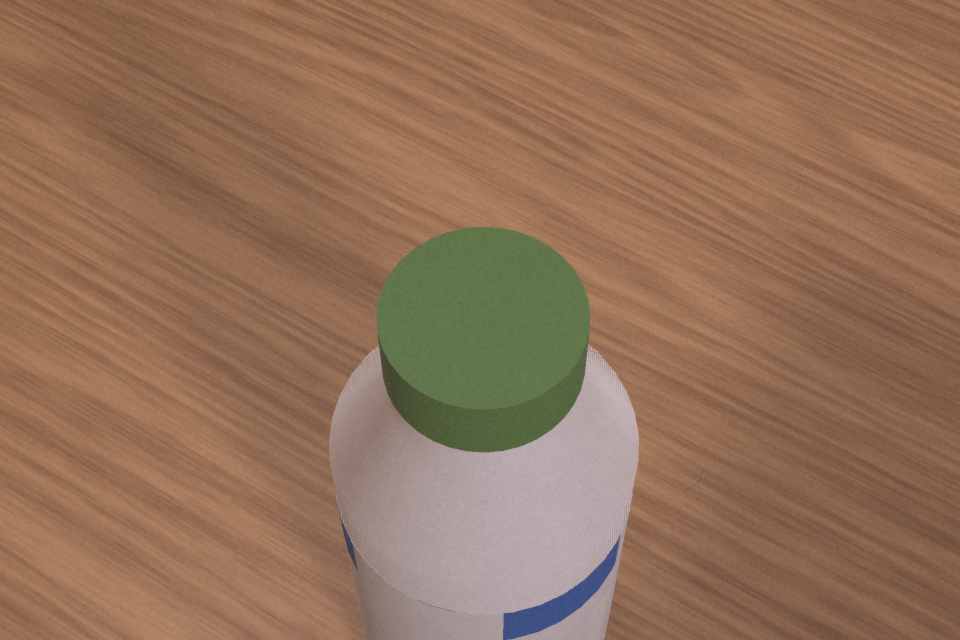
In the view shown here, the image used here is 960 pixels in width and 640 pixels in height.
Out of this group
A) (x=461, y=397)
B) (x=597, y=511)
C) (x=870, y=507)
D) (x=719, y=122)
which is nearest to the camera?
(x=461, y=397)

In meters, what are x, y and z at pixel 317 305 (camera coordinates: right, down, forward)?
(-0.039, -0.003, 0.360)

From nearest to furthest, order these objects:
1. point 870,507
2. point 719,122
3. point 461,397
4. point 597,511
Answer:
point 461,397
point 597,511
point 870,507
point 719,122

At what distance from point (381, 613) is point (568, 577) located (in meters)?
0.040

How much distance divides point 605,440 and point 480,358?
0.108ft

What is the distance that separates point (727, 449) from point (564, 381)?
0.141m

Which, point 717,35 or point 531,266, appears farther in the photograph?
point 717,35

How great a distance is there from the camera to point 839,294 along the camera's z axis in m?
0.361

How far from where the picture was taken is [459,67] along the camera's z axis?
39.8 cm

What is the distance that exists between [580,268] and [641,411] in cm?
4.1

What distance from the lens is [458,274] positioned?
0.705 ft

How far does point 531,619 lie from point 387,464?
0.134 feet

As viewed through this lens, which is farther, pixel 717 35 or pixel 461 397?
pixel 717 35

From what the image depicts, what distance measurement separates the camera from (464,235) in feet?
0.717

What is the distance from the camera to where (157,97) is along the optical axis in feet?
1.291

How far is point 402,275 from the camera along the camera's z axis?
0.215 metres

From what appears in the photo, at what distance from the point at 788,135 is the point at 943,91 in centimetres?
4.4

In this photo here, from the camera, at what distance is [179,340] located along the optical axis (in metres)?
0.355

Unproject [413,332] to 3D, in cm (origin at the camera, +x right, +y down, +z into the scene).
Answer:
(-0.9, 0.2, 21.0)

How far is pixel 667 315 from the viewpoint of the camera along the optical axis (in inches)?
14.10

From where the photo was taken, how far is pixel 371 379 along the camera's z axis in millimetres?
232

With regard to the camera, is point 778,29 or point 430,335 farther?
point 778,29

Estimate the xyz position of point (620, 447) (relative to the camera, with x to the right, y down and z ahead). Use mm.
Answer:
(22, 20, 236)
